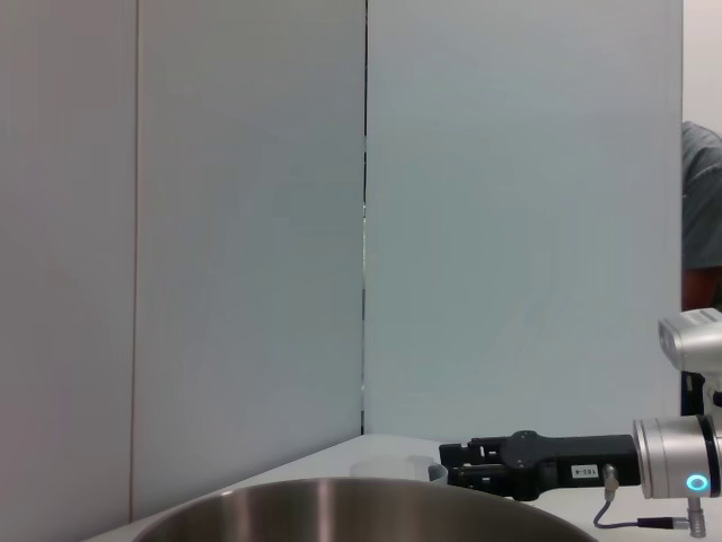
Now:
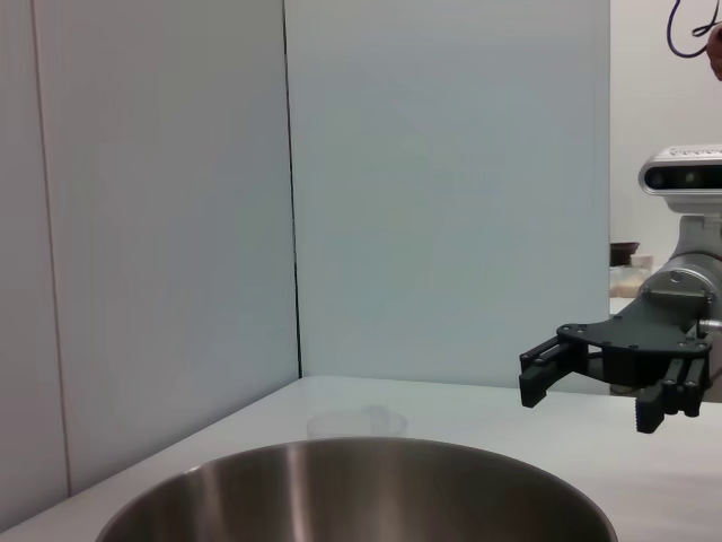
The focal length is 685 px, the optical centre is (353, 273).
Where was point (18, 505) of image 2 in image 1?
[83, 525]
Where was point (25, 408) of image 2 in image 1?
[98, 434]
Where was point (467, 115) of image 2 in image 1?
[532, 184]
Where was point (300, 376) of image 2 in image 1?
[362, 433]
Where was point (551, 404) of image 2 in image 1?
hidden
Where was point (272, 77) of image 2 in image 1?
[348, 146]
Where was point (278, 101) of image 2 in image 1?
[352, 168]
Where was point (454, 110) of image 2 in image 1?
[519, 179]
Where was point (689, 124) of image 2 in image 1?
out of view
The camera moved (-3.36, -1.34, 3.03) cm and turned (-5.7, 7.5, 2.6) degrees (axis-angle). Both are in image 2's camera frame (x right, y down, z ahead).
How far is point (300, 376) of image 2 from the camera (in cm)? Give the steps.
Same point in image 1: (362, 433)
Lens distortion: small
With the camera's turn undone = (362, 433) rotated by (5.7, -7.5, -2.6) degrees = (278, 365)
Shift in x = 278 - 300 = -22 px
Pixels from centre = 278 - 353 = -75 px
Depth = (focal length * move right - pixels from centre * move ahead) / shift = (685 * (-3.36) - (-75) * 3.03) / (-22) = (-2301.6 - (-227.25)) / (-22) = -2074.35 / (-22) = 94.3 cm
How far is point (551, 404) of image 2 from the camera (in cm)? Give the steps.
Same point in image 1: hidden, so can't triangulate
Depth: about 75.8 cm
